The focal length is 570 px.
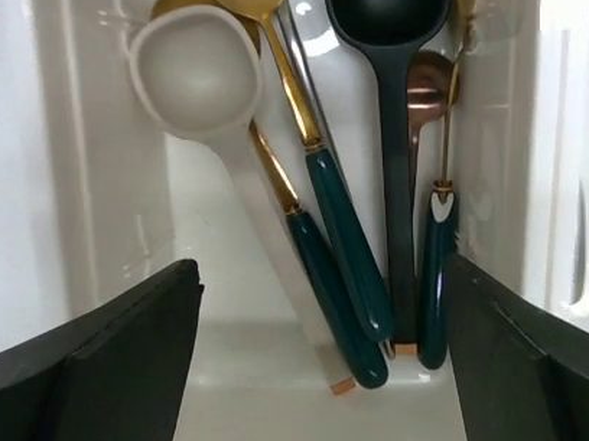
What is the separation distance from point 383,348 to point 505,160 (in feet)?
0.381

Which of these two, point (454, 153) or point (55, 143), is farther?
point (454, 153)

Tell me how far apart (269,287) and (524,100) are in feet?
0.475

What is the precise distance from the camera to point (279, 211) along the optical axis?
239 millimetres

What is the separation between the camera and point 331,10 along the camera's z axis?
0.198 metres

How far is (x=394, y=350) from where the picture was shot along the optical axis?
0.252 m

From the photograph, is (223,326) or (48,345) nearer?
(48,345)

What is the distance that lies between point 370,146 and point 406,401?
115 millimetres

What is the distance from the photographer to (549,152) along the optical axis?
14.2 cm

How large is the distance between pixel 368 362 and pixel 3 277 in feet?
0.555

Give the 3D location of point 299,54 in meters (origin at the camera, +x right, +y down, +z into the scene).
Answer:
(0.002, -0.065, 0.220)

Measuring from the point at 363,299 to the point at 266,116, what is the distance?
0.279 feet

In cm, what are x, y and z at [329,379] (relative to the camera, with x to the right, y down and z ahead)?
(1.6, 7.3, 26.3)

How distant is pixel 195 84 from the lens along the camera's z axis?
0.695 ft

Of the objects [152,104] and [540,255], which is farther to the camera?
[152,104]

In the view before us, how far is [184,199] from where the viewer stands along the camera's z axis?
24.9cm

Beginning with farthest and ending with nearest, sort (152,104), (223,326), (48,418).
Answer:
1. (223,326)
2. (152,104)
3. (48,418)

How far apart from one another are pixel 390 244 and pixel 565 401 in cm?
17.0

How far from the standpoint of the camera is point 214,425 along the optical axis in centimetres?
25.0

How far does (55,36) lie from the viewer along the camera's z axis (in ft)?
0.520

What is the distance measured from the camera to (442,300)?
240mm

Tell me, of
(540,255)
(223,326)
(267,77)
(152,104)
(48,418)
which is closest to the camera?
(48,418)

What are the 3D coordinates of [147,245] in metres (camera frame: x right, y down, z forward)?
(-0.056, 0.009, 0.225)
